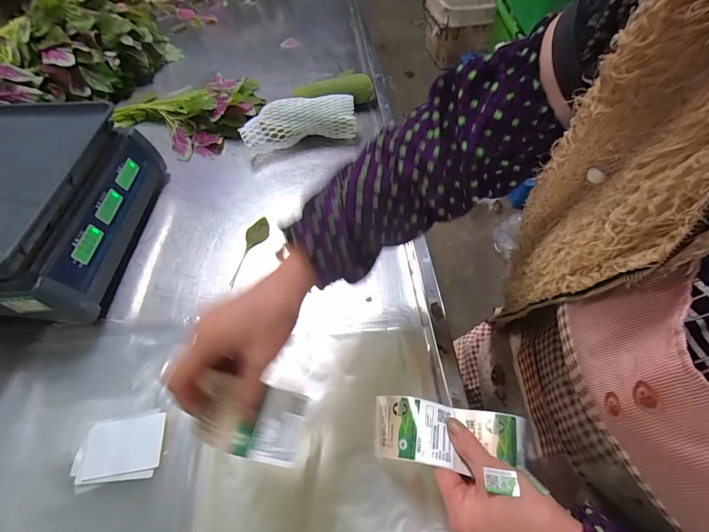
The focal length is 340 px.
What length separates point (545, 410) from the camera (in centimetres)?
36.3

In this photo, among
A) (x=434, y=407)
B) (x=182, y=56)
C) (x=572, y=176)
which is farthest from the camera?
(x=182, y=56)

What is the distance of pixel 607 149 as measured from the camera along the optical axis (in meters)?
0.206

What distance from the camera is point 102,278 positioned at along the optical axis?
1.572 feet

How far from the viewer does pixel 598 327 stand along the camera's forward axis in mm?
228

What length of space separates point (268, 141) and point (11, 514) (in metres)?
0.605

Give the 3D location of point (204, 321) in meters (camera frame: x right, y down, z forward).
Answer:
(-0.115, 0.043, 0.260)

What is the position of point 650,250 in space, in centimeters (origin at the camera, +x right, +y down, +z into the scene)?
(15.9, -0.8, 18.2)

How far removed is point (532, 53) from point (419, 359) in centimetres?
33.2

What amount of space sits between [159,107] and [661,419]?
35.00 inches

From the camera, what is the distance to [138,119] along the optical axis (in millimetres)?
726

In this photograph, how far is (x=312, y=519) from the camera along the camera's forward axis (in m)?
0.343

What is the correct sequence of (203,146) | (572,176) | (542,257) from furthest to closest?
(203,146), (542,257), (572,176)

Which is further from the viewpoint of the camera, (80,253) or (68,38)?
(68,38)

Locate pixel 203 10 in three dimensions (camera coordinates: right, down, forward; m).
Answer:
(-0.472, -0.796, 1.055)

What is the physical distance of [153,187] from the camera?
1.991 feet

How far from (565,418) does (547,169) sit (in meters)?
0.245

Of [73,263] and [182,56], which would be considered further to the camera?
[182,56]

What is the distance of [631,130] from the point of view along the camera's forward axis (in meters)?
0.190

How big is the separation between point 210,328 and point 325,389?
0.203 metres

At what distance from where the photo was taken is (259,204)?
1.932 feet

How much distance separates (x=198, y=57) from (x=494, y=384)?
3.316ft
